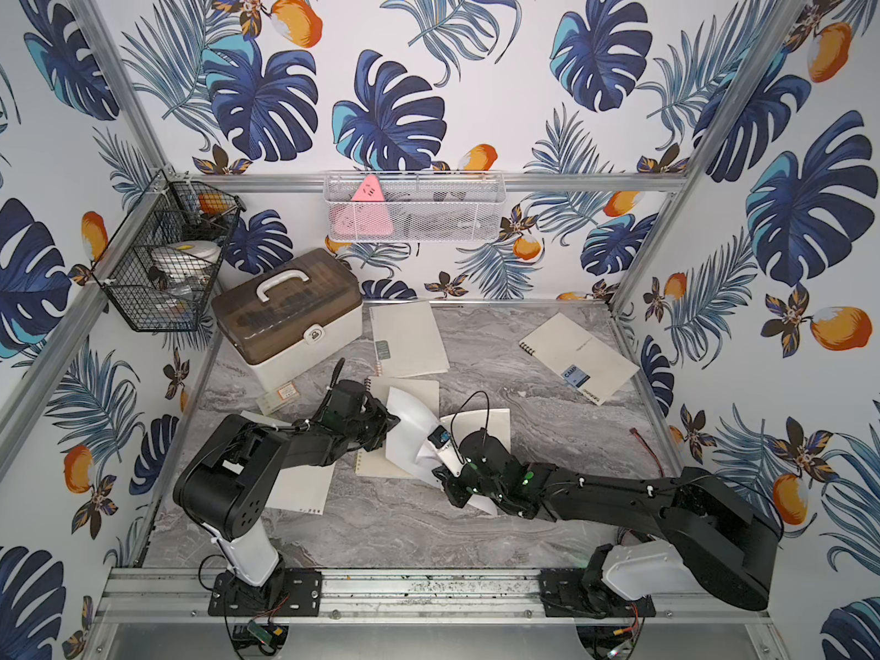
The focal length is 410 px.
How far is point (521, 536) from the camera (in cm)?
83.1
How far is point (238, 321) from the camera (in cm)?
95.5
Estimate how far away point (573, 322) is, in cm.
119.2
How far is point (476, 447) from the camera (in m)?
0.675
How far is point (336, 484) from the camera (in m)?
0.895
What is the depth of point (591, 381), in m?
1.059
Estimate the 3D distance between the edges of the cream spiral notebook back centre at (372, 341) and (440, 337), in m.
0.191
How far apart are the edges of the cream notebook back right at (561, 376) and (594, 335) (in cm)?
17.4
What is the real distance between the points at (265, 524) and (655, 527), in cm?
69.9
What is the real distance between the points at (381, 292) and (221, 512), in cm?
88.3
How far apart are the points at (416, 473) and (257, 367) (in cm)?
42.7
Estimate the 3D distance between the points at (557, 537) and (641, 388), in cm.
49.5
